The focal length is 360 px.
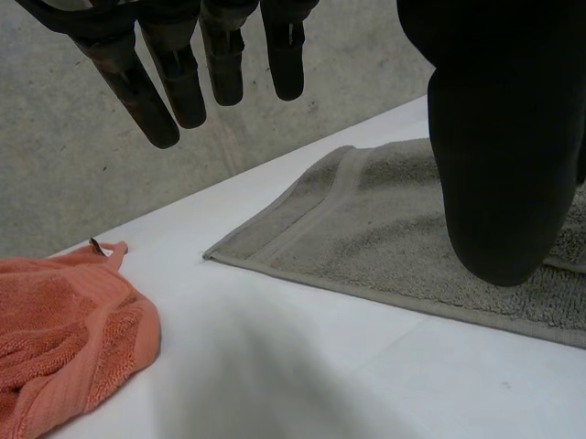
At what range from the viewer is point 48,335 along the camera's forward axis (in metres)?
0.276

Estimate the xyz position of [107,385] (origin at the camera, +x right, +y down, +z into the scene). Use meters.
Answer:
(-0.132, 0.116, 0.252)

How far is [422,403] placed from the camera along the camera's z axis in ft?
0.619

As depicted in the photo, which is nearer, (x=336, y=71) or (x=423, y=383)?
(x=423, y=383)

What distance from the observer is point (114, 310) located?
0.969 feet

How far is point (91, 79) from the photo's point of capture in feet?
1.826

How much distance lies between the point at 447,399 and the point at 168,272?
31.7 centimetres

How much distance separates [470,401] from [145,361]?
22.2 centimetres

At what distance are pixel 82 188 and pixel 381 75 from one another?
2.117ft

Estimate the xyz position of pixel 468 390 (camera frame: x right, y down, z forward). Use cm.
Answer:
(9.2, 8.8, 18.7)

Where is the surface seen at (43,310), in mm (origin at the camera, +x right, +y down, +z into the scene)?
(-237, 84, 337)

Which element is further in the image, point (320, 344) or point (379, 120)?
point (379, 120)

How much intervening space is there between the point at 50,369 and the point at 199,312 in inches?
4.46

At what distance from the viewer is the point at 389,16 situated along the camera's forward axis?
2.517 ft

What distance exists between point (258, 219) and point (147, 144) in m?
0.293

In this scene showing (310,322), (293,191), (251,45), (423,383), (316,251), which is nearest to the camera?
(423,383)

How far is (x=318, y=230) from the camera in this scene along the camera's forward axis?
38.6cm

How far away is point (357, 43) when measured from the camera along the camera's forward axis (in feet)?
2.471

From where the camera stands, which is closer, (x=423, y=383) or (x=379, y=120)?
(x=423, y=383)

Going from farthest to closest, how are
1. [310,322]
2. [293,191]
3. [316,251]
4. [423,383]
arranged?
[293,191] > [316,251] > [310,322] > [423,383]

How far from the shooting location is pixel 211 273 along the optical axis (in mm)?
379

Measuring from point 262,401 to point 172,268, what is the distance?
23.8 cm

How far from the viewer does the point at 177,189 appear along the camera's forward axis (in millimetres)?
665
